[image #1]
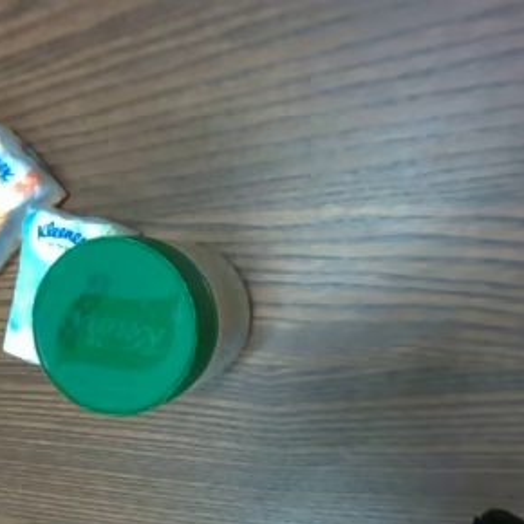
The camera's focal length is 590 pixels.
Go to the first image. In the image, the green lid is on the left.
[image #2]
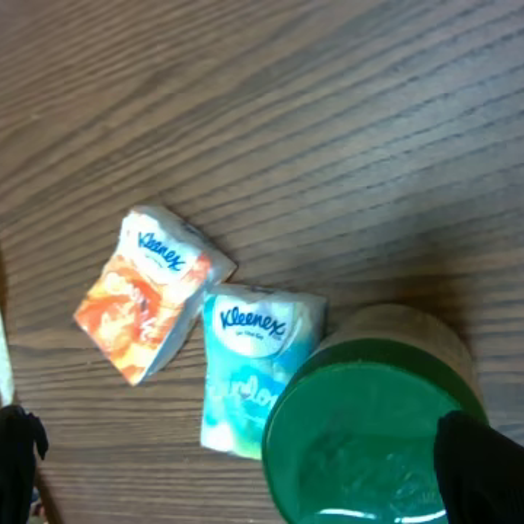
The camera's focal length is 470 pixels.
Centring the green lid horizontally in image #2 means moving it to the left.
